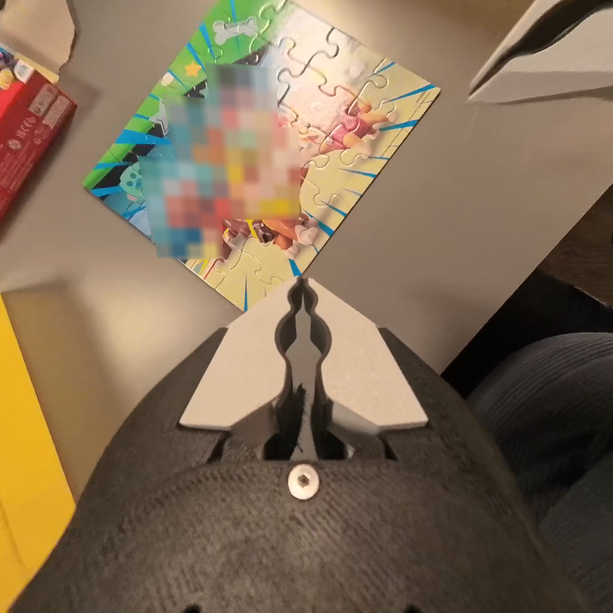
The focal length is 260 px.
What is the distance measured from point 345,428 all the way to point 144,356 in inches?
9.37

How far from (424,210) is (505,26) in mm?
176

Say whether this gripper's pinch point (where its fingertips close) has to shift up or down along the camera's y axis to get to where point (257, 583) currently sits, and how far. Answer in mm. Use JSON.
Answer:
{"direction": "down", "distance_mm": 57}

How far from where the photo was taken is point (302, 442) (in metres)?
0.225

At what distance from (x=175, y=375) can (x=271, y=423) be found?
0.033 meters

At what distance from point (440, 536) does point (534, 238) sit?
0.259m

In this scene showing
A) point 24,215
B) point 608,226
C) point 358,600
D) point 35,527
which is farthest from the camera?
point 608,226

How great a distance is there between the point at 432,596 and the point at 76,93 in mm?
429

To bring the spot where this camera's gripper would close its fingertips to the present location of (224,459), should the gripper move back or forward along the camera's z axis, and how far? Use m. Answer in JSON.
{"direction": "back", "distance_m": 0.094}

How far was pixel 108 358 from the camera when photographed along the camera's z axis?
0.806 feet

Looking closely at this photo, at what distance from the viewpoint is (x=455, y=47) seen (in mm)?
229

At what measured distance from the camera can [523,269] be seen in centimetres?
21.5

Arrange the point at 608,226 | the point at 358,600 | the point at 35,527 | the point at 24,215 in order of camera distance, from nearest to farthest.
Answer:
1. the point at 358,600
2. the point at 35,527
3. the point at 24,215
4. the point at 608,226

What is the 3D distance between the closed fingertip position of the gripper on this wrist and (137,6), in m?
0.356

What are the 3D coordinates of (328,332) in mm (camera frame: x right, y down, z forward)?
(8, 10, 97)

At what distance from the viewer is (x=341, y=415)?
0.069m

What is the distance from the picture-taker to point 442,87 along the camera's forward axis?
0.749 ft

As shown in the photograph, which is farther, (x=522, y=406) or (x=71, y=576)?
(x=522, y=406)

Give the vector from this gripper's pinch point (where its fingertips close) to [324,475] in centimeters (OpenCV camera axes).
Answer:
(0.3, 4.9, -10.1)

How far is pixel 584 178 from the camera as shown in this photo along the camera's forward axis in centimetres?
21.3

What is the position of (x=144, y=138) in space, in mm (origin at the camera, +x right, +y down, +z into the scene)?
(-160, -166, 254)

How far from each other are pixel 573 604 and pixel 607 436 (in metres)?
0.199

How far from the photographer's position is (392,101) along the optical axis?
232 millimetres

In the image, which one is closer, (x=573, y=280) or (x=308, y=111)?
(x=308, y=111)

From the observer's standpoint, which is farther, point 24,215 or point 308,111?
point 24,215

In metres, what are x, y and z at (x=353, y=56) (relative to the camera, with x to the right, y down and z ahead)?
(0.044, -0.231, 0.238)

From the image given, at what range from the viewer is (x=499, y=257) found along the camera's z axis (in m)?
0.217
